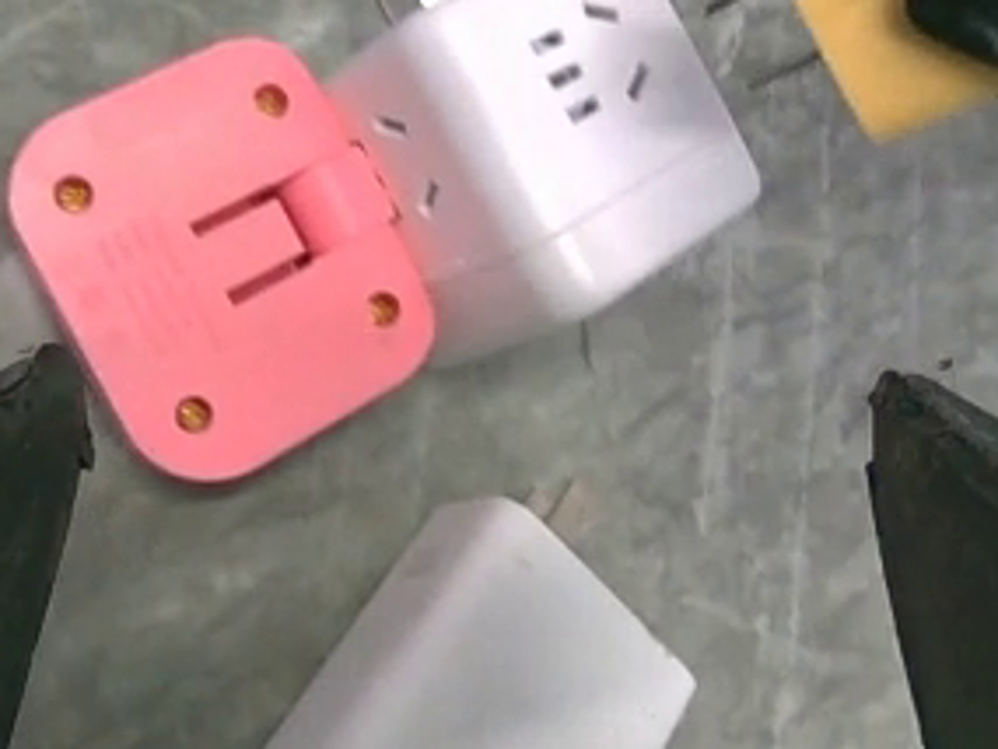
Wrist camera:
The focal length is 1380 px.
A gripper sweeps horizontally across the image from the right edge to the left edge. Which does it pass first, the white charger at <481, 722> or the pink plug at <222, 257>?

The white charger.

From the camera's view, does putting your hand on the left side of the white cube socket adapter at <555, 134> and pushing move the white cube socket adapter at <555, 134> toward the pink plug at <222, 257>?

No.

